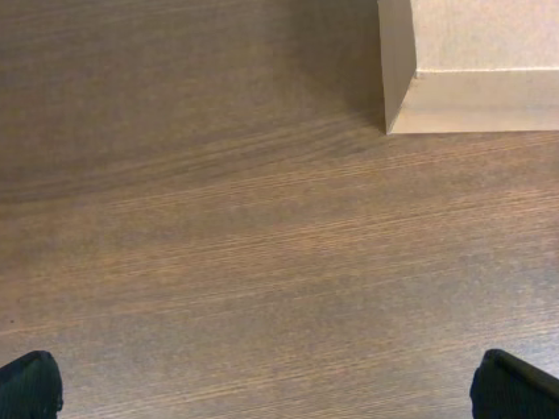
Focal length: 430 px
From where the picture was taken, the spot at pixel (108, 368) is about 0.328 metres away.
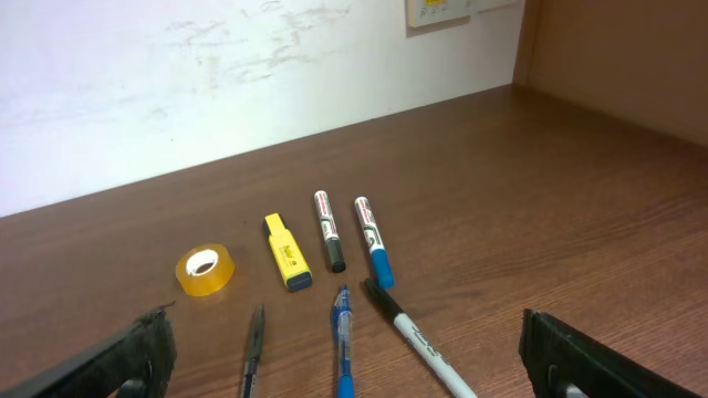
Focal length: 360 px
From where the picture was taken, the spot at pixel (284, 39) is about 0.542 metres away.
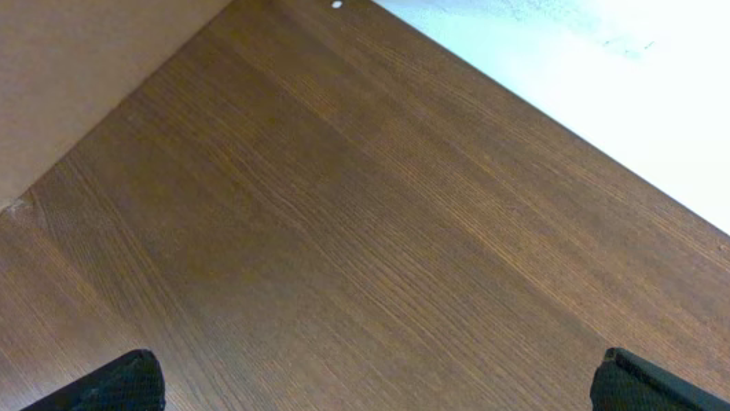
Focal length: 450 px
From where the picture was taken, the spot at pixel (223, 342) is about 0.417 metres away.
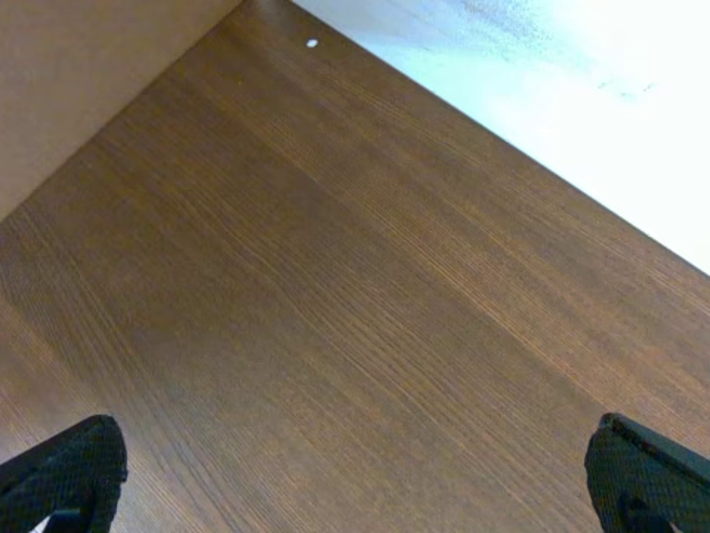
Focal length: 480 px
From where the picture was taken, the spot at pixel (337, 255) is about 0.446 metres away.
